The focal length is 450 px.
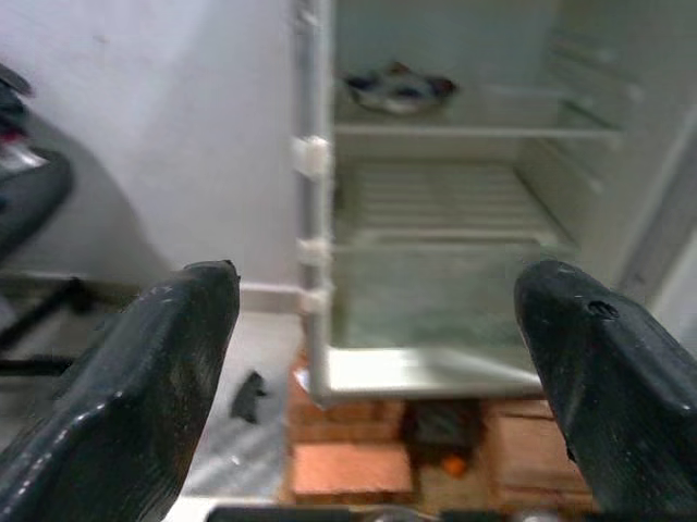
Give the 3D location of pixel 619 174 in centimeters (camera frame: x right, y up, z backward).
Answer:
(34.3, 11.1, -56.0)

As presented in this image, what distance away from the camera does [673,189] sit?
0.47m

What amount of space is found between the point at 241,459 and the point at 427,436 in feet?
1.22

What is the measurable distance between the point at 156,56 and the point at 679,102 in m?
0.84

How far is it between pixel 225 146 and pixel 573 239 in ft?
2.23

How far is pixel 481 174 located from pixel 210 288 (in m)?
0.80

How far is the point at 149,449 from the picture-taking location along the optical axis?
6.2 cm

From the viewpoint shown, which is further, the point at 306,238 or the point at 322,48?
the point at 306,238

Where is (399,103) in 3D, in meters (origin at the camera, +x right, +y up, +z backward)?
(0.060, 0.198, -0.553)

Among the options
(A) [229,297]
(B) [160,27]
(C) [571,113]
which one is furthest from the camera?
(B) [160,27]

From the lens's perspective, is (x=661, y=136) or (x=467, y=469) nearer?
(x=661, y=136)

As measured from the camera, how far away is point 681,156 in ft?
1.51

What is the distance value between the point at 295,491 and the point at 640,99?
30.54 inches

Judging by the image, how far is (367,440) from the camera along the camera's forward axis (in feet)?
2.70

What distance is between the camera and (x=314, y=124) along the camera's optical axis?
0.44 m

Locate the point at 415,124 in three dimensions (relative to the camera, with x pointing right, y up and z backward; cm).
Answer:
(8.1, 17.2, -55.6)

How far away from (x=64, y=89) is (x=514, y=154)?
0.89 metres

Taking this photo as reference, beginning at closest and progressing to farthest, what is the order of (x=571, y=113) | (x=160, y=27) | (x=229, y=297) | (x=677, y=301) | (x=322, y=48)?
(x=229, y=297) < (x=322, y=48) < (x=677, y=301) < (x=571, y=113) < (x=160, y=27)

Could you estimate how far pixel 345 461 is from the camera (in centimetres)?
79.5

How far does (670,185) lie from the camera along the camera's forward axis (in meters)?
0.47

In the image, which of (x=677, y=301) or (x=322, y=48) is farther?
(x=677, y=301)

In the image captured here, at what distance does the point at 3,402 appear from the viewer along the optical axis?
35.61 inches

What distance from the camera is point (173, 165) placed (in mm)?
944
